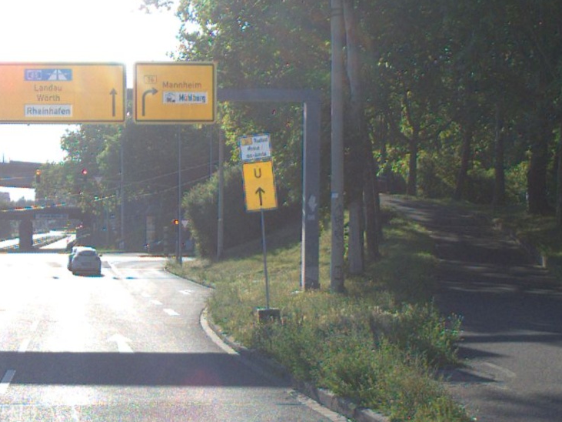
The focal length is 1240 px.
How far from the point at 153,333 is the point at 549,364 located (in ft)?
36.5

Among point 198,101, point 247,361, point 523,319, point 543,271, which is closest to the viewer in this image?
point 247,361

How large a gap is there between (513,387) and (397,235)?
155 ft

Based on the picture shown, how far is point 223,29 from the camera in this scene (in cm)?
5548

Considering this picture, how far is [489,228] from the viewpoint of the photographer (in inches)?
2487

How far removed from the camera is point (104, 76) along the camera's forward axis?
3557cm

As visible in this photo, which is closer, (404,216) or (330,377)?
(330,377)

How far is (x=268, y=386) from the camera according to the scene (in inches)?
582

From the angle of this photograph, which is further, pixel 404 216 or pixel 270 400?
pixel 404 216

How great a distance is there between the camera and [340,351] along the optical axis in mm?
14093

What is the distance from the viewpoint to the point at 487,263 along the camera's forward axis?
4336 centimetres

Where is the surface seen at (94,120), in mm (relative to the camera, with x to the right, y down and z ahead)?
(-5354, -2492, 35604)

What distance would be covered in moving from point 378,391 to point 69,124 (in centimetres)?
2478

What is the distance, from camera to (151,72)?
35.8 meters

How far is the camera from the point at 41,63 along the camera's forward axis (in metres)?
35.3

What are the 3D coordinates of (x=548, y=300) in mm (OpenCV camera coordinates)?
(5832, 1885, 28148)

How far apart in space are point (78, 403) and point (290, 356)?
3.65 meters

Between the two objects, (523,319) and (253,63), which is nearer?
(523,319)

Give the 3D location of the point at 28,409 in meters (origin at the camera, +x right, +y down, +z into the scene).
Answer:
(-2.55, 1.90, 12.29)

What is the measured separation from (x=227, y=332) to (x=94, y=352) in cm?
438

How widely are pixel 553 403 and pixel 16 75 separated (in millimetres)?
26296

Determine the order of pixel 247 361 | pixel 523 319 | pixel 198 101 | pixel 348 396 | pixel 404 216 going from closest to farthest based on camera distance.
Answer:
pixel 348 396 → pixel 247 361 → pixel 523 319 → pixel 198 101 → pixel 404 216

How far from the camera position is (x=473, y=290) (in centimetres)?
3229
